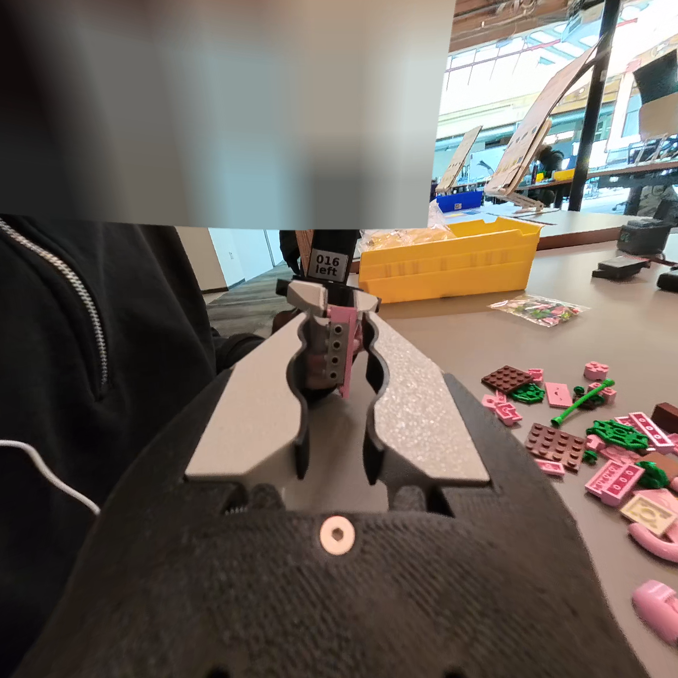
The spot at pixel column 113, row 385 has a depth from the camera of 18.8 cm.
Of the spot at pixel column 620, row 175 and the spot at pixel column 544, row 2, the more remote from the camera is the spot at pixel column 544, row 2.
The depth of the spot at pixel column 403, row 363 is 9.7 cm.
